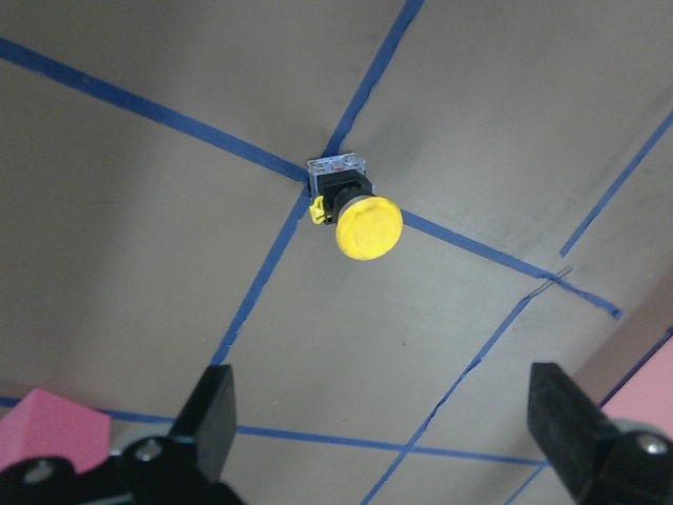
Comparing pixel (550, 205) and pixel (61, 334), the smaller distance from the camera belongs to pixel (61, 334).
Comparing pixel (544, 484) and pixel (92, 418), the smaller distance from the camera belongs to pixel (92, 418).
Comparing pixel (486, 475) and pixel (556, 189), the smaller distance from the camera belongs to pixel (556, 189).
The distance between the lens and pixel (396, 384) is 464 mm.
